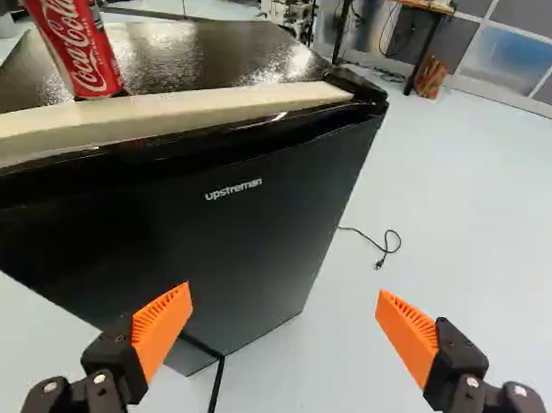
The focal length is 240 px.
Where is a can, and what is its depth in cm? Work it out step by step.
Position in the image: (79, 44)
Opposite edges: (52, 53), (103, 25)
Size in pixels = sqrt((103 - 52)^2 + (53 - 25)^2) = 58 px
Actual size ≈ 5.5 cm
Depth = focal length * actual size / size in pixels = 240 * 5.5 / 58 = 22.8 cm
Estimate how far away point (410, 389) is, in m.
0.846
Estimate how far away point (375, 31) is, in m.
2.639
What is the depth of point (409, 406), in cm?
81.2
